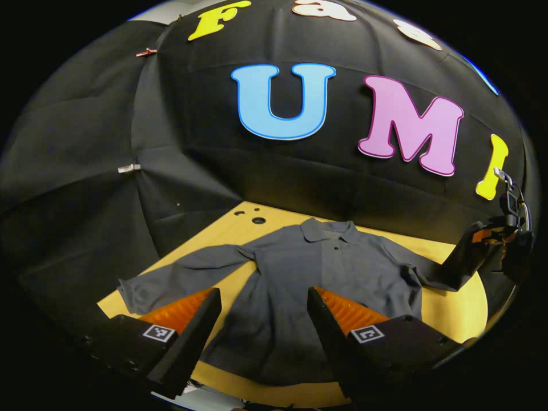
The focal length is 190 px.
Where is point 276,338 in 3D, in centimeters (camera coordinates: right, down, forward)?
(0.8, 27.0, 24.6)

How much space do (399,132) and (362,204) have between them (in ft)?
1.035

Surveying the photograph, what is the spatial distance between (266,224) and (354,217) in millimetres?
337

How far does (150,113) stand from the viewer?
0.569 m

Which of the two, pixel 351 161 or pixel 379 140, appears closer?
pixel 379 140

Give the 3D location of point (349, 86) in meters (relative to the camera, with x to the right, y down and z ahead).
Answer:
(0.226, -0.395, 0.392)

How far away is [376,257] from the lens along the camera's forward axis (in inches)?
19.31

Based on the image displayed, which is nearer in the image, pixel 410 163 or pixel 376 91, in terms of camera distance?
pixel 376 91

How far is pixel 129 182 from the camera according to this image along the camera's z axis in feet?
1.962

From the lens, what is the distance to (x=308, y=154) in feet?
1.858

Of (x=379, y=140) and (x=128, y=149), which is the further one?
(x=128, y=149)

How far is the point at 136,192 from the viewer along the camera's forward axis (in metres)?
0.640

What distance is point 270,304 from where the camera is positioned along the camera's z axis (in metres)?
0.334

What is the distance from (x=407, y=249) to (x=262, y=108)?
2.384 feet

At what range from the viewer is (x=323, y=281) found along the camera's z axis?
405 mm

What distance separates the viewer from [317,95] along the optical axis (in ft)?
1.451

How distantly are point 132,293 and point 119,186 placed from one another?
1.769ft

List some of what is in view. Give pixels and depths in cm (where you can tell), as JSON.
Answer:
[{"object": "wooden table", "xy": [454, 302]}, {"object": "grey long-sleeved collared shirt", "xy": [317, 280], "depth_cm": 41.0}]
